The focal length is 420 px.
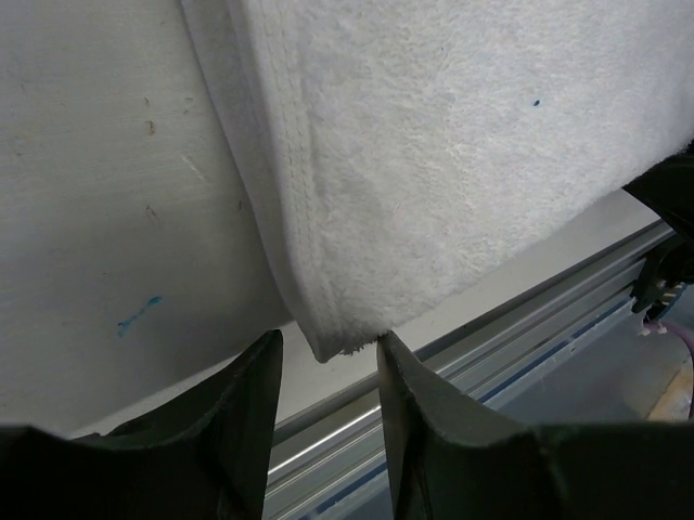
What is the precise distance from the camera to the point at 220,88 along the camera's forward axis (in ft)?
0.328

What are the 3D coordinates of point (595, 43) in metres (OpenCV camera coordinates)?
(0.076, -0.069, 0.132)

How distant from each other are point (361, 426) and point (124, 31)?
0.642 ft

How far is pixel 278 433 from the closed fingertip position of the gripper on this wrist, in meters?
0.070

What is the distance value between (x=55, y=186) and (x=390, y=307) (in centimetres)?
9.3

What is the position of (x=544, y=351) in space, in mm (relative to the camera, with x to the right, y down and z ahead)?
(146, 67, 321)

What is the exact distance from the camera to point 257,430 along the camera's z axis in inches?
3.95

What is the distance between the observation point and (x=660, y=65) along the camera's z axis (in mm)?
159

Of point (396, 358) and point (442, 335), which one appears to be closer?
point (396, 358)

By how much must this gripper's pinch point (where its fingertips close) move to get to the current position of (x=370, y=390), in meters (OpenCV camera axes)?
(0.016, 0.040, 0.065)

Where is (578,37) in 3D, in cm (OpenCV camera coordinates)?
(6.8, -6.9, 12.7)

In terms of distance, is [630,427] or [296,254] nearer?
[630,427]

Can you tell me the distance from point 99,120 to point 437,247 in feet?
0.310

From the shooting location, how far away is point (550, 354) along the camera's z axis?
1.076 ft

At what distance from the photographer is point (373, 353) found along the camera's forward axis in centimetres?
19.8

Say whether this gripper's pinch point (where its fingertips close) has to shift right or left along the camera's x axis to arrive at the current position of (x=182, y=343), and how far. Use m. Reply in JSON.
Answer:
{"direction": "left", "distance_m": 0.046}

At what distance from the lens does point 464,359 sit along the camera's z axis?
25.1 centimetres

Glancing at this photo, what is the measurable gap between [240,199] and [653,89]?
0.162 m

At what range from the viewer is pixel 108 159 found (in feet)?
0.315

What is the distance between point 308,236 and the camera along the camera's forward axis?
112 mm

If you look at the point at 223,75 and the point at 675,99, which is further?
the point at 675,99

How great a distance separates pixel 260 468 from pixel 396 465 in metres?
0.035

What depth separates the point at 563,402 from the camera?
1.403 feet

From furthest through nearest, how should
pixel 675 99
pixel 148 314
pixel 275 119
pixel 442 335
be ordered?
pixel 442 335 > pixel 675 99 > pixel 148 314 > pixel 275 119

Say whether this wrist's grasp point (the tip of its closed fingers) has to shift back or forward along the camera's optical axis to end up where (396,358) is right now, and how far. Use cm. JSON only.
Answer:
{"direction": "back", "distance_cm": 3.6}

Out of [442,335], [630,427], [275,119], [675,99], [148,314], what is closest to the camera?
[630,427]

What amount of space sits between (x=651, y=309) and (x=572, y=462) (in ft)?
1.687
